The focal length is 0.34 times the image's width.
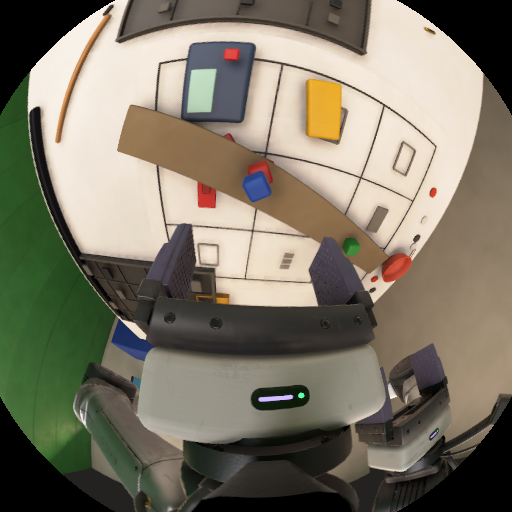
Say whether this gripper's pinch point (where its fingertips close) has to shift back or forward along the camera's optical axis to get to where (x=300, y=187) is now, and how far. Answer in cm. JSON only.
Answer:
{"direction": "forward", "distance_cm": 11.2}

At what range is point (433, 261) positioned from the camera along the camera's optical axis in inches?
45.24

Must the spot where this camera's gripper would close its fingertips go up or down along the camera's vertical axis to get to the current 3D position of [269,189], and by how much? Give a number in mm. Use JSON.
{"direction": "up", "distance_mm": 70}

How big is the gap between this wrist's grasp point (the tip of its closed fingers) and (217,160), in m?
0.154

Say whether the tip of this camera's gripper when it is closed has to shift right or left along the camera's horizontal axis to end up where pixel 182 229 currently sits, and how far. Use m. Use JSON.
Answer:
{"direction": "left", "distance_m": 0.048}

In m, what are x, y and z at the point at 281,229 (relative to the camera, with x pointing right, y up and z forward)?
(0.049, 0.051, 0.335)

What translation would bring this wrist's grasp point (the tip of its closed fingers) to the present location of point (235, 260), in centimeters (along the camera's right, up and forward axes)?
(-4.7, -1.5, 25.8)

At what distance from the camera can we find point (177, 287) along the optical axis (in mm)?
89

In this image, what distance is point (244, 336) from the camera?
2.26 inches

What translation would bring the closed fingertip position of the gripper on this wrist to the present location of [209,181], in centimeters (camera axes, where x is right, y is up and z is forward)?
(-6.7, 10.1, 9.8)

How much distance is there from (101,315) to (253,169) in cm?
230.9

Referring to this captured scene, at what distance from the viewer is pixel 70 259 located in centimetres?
96.2

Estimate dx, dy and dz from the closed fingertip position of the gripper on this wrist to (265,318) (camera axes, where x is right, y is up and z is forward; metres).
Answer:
(0.002, -0.029, -0.067)

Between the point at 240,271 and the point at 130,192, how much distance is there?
0.982 feet

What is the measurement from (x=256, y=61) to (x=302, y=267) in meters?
0.418

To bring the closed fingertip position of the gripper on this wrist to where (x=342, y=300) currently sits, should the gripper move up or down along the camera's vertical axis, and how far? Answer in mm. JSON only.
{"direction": "down", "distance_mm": 31}

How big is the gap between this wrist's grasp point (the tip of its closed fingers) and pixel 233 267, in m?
0.281

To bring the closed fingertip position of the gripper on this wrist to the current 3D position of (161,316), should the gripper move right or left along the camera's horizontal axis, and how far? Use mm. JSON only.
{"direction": "left", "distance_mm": 37}

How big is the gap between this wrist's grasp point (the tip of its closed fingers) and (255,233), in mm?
212

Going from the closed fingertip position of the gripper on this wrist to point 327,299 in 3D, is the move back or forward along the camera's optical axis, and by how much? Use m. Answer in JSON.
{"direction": "back", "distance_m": 0.021}
